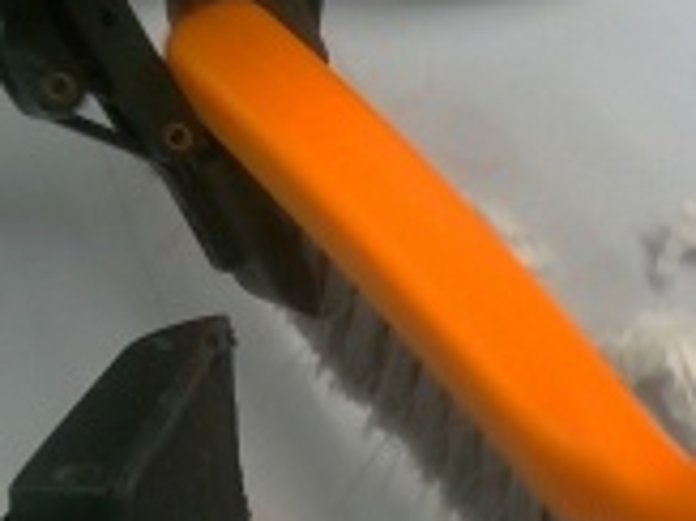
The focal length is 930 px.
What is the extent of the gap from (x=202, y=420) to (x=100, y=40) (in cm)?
10.3

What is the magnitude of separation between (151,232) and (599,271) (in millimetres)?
147

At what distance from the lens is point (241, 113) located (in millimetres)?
163

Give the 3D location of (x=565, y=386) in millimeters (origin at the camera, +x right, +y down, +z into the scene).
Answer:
(32, 18, 131)

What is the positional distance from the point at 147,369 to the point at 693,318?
212 millimetres

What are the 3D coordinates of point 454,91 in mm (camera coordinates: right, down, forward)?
(39, -60, 337)

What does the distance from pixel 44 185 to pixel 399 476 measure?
0.171 m

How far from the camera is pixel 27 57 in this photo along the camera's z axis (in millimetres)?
170

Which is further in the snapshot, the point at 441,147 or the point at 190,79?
the point at 441,147

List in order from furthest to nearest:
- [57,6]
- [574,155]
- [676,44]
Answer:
[676,44] → [574,155] → [57,6]

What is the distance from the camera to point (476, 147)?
31.9 cm

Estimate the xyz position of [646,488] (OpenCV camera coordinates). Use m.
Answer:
(0.036, 0.028, 0.108)

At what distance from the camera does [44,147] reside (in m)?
0.348

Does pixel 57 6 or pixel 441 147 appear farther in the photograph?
pixel 441 147

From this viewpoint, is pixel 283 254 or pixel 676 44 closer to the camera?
pixel 283 254

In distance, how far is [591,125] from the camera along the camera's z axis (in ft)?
1.042

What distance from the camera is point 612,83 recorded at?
1.077 feet

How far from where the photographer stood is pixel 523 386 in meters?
0.134

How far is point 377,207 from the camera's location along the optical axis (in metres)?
0.151

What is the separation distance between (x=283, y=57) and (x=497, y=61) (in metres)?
0.189

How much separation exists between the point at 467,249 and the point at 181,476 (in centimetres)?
7.7

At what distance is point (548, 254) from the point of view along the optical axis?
0.937ft

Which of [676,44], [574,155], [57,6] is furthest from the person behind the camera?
[676,44]
